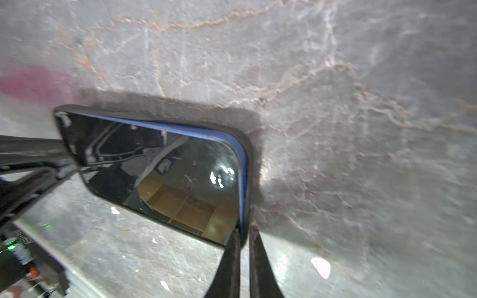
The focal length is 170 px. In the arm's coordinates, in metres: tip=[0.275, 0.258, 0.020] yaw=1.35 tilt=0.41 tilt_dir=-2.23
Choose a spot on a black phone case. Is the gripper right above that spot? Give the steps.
Black phone case: at (248, 165)
Spot straight below the gripper: (249, 225)
Offset right in the image ≈ 0.001 m
Offset up in the image ≈ 0.040 m
Image right, in the arm's axes = (cos(yaw), sin(yaw)) = (cos(1.35), sin(1.35)) = (0.219, 0.976)
Image up, in the arm's axes = (-sin(yaw), cos(yaw)) = (-0.976, 0.219)
Move = offset right · image right + offset up · image up = 0.001 · (0.219, 0.976) + 0.040 · (-0.976, 0.219) = (-0.039, 0.010) m
New position = tip + move = (0.275, 0.258) + (-0.039, 0.010) = (0.236, 0.268) m
Distance to move = √((-0.039)² + 0.010²) = 0.040 m
Lined up (within 0.02 m)? 0.040 ≥ 0.02, so no
